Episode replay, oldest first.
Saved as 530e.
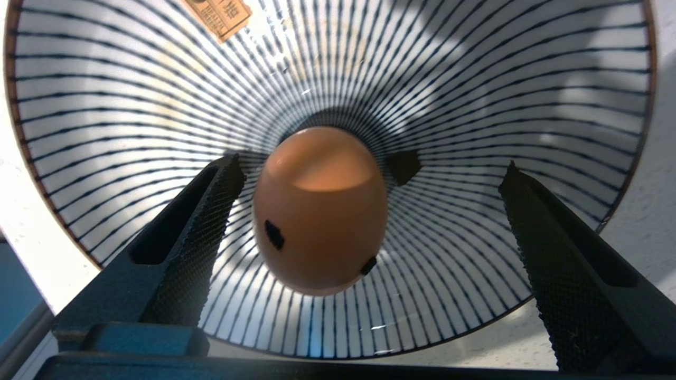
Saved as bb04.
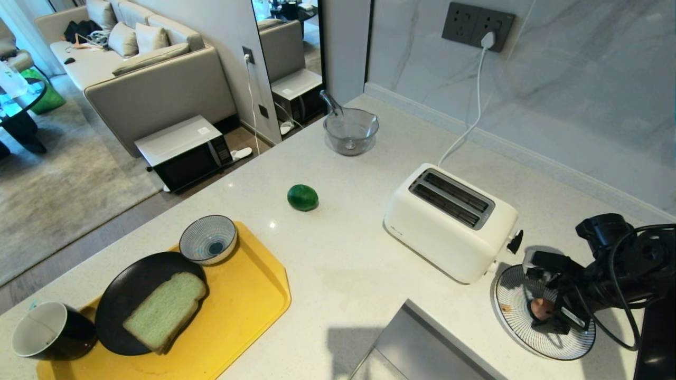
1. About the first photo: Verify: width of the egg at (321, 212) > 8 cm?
Nope.
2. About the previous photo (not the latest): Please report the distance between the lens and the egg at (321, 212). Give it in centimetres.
The distance from the camera to the egg at (321, 212) is 9.6 cm.
